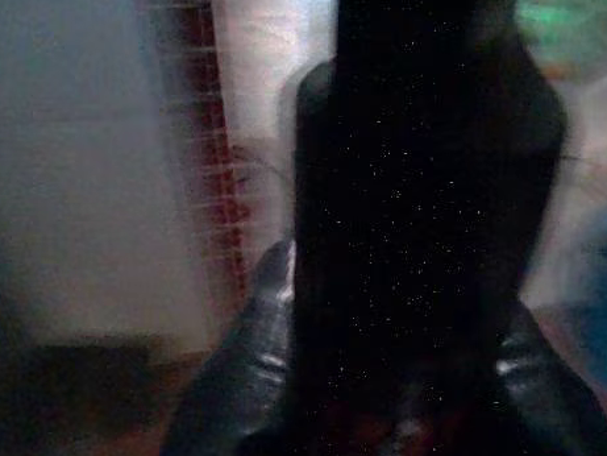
The estimated depth of the spot at column 504, row 361 from the camera is 6.2 cm.
The z-distance from the camera to the spot at column 597, row 293 is 84.2 cm.
A string stretched from the spot at column 486, row 377 to the spot at column 220, row 106 would measure 57.0 cm.
The spot at column 486, row 377 appears at a camera distance of 6.2 cm.
In this image, the depth of the spot at column 395, row 431 is roughly 6.4 cm.
From the look of it, the spot at column 220, row 106 is 59.9 cm from the camera.
The camera sees the spot at column 577, row 331 at a depth of 91.3 cm.
From the look of it, the spot at column 80, row 40 is 53.7 cm from the camera.
